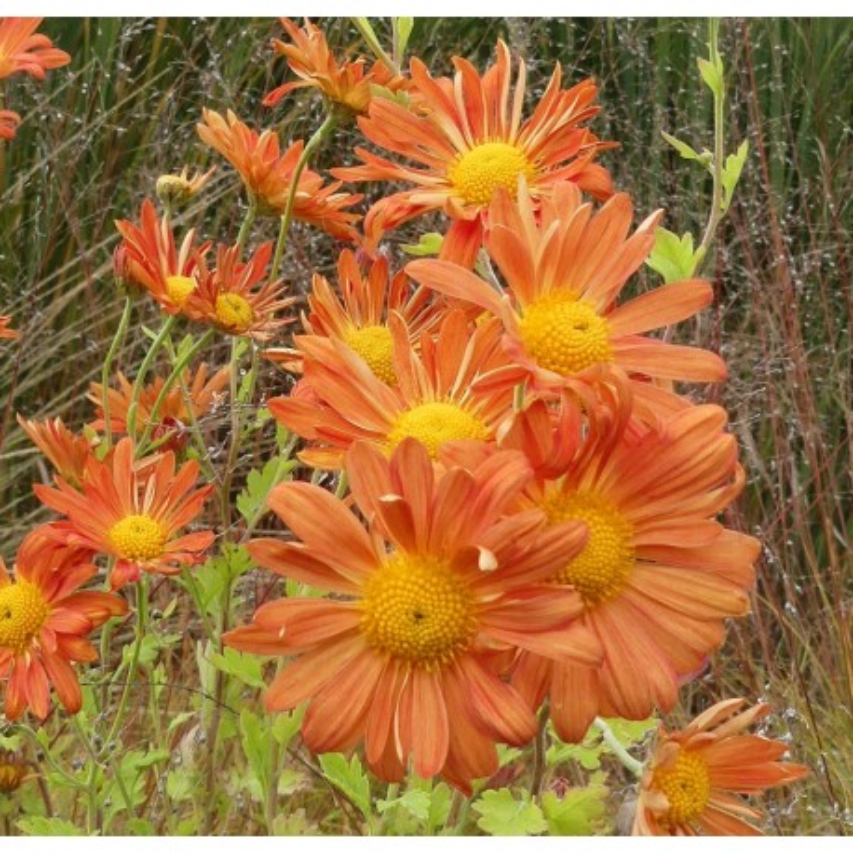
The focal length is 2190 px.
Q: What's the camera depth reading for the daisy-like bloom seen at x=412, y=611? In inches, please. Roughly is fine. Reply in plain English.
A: The daisy-like bloom seen at x=412, y=611 sits about 15 inches away.
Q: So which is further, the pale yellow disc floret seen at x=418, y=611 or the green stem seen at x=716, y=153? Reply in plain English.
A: The green stem lies farther out.
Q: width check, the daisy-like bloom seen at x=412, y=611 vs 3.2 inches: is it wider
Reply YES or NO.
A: NO
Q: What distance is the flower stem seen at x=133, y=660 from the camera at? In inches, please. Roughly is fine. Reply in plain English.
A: It's 20 inches away.
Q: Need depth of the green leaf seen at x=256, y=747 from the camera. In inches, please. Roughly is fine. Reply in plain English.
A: Roughly 20 inches from the viewpoint.
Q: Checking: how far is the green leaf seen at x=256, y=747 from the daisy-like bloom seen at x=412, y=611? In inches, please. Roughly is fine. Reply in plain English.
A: They're about 6 inches apart.
